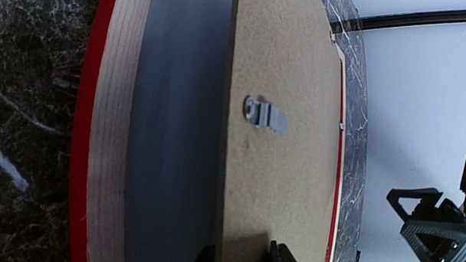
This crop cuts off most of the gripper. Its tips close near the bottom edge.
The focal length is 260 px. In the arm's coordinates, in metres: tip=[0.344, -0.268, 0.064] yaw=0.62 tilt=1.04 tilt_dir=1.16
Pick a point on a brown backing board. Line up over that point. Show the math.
Brown backing board: at (280, 176)
Spot straight below the gripper: (244, 255)
Offset right in the picture: about 0.015 m
Offset up in the picture: about 0.030 m
Picture right, in the arm's axes = (cos(yaw), sin(yaw)) = (cos(0.62), sin(0.62)) = (0.814, 0.581)
Picture up, in the arm's axes = (-sin(yaw), cos(yaw)) = (-0.581, 0.814)
Move = offset right * picture right + offset up * picture up = 0.015 * (0.814, 0.581) + 0.030 * (-0.581, 0.814) = (-0.005, 0.033) m
Target = tip + move = (0.344, -0.268) + (-0.005, 0.033) = (0.339, -0.235) m
Distance to move = sqrt((-0.005)^2 + 0.033^2) = 0.033 m
Lined up already (within 0.02 m)? 0.033 >= 0.02, so no
